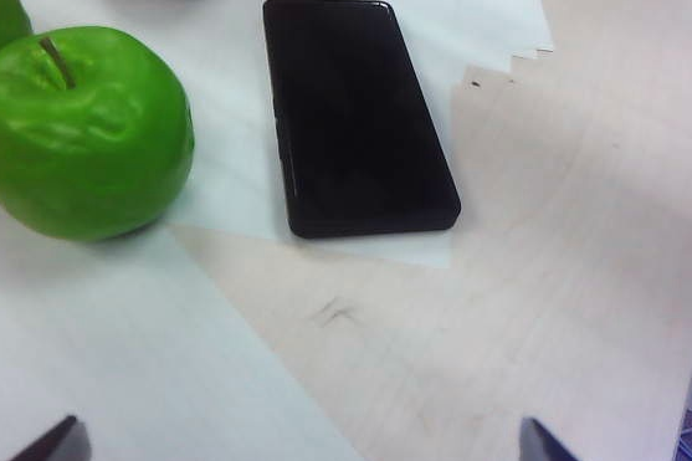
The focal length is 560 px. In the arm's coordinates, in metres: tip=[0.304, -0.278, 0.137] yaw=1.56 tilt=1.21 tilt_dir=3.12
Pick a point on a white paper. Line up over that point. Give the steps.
White paper: at (113, 334)
Going straight down, the gripper lands: below the picture
Error right in the picture ≈ -0.076 m
Error up in the picture ≈ 0.065 m
Picture right, in the arm's axes = (cos(yaw), sin(yaw)) = (cos(1.56), sin(1.56)) = (0.011, 1.000)
Picture up, in the arm's axes = (-sin(yaw), cos(yaw)) = (-1.000, 0.011)
Move = error right × picture right + error up × picture up = -0.076 × (0.011, 1.000) + 0.065 × (-1.000, 0.011) = (-0.066, -0.075) m
Goal = tip + move = (0.304, -0.278) + (-0.066, -0.075) = (0.238, -0.353) m
Length of the move = √((-0.066)² + (-0.075)²) = 0.100 m
Lined up to begin with (within 0.02 m)? 0.100 ≥ 0.02, so no
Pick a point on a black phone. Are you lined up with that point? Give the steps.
Black phone: at (364, 167)
Going straight down, the gripper lands: below the picture
Error right in the picture ≈ 0.017 m
Error up in the picture ≈ 0.152 m
Picture right, in the arm's axes = (cos(yaw), sin(yaw)) = (cos(1.56), sin(1.56)) = (0.011, 1.000)
Picture up, in the arm's axes = (-sin(yaw), cos(yaw)) = (-1.000, 0.011)
Move = error right × picture right + error up × picture up = 0.017 × (0.011, 1.000) + 0.152 × (-1.000, 0.011) = (-0.152, 0.019) m
Goal = tip + move = (0.304, -0.278) + (-0.152, 0.019) = (0.152, -0.259) m
Length of the move = √((-0.152)² + 0.019²) = 0.153 m
Lined up (within 0.02 m)? 0.153 ≥ 0.02, so no
